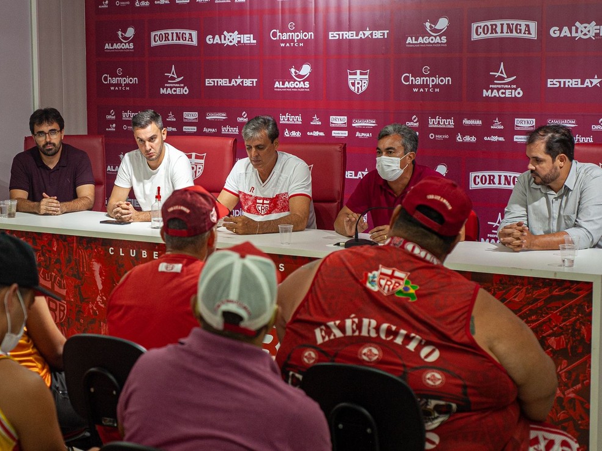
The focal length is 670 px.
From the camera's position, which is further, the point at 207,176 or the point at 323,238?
the point at 207,176

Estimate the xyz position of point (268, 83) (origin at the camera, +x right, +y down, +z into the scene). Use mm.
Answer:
(-248, -1086, 5144)

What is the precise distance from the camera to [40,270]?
3206 millimetres

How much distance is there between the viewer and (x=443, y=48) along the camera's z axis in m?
4.54

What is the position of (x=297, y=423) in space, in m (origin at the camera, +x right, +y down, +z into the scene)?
(-0.01, 0.31, 1.05)

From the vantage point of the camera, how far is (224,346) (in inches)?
42.3

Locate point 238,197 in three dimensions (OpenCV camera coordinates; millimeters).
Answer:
(-345, -152, 3717)

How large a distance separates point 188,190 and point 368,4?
323 centimetres

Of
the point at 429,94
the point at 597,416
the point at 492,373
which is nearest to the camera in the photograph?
the point at 492,373

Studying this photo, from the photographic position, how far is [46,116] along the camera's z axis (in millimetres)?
3876

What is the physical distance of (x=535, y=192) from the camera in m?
2.95

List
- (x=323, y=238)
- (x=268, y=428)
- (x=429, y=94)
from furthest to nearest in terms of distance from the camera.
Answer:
(x=429, y=94) > (x=323, y=238) > (x=268, y=428)

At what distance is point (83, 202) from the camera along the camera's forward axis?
3.71 meters

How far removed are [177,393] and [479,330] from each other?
2.33 feet

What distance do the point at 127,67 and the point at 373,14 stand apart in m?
2.15

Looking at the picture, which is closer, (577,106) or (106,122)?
(577,106)

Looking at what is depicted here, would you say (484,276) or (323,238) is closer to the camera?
(484,276)

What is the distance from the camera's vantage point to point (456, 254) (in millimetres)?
2526

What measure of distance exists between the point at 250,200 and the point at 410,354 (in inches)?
88.1

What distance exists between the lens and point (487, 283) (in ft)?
7.70

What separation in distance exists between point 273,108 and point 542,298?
329 cm

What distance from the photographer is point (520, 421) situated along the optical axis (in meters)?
1.57

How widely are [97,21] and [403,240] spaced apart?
4848 millimetres
